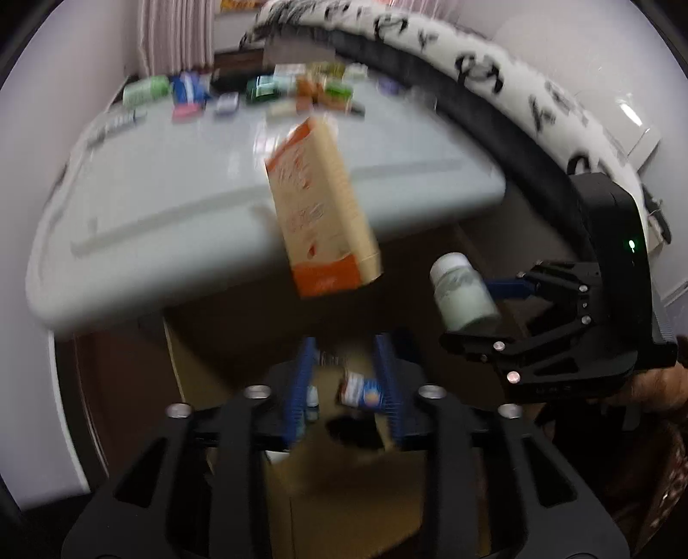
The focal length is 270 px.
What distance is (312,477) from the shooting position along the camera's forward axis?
1.234ft

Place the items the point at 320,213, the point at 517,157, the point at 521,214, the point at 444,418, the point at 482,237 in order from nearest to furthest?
the point at 444,418
the point at 320,213
the point at 517,157
the point at 521,214
the point at 482,237

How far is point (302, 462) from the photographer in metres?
0.388

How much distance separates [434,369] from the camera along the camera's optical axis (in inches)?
18.73

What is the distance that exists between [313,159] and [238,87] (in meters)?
0.315

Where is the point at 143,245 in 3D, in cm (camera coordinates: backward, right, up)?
(-17.0, -16.7, 2.8)

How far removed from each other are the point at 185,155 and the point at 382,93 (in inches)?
15.28

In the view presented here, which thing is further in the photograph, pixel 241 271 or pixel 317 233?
pixel 241 271

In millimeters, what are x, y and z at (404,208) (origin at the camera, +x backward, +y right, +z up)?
(-250, 58, 70)

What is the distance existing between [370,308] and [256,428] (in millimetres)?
488

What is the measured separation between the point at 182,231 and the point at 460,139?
433 millimetres

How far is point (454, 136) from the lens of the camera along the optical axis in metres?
0.379

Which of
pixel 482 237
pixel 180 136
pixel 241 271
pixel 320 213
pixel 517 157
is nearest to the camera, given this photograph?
pixel 320 213

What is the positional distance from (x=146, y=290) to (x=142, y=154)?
0.201 m

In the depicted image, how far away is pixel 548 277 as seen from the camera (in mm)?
168

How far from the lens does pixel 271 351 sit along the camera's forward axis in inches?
18.40

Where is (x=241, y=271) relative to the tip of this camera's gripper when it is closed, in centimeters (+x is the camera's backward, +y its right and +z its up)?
(-5.8, -7.8, 4.0)

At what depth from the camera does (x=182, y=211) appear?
0.195 meters

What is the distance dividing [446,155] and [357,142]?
0.447 feet

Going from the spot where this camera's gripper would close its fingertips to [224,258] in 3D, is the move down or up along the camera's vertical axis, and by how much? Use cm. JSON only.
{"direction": "up", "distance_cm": 5.0}

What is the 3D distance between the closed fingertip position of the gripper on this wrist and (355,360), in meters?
0.386

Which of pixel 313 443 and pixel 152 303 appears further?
pixel 313 443

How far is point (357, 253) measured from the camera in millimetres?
146

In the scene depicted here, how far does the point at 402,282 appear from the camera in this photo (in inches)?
18.82

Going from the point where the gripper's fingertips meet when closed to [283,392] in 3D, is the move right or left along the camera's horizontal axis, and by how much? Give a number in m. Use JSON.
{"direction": "left", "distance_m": 0.020}

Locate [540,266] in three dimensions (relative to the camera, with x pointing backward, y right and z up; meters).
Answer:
(-0.188, 0.173, 0.011)

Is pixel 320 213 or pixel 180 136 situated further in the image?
pixel 180 136
